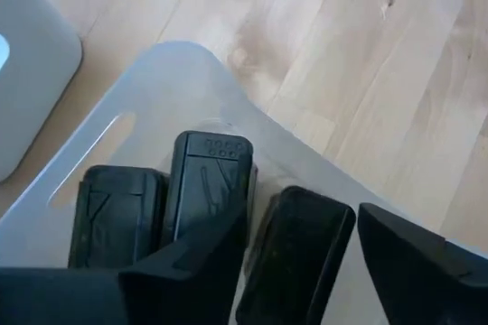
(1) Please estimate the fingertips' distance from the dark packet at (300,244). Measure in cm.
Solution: 1.2
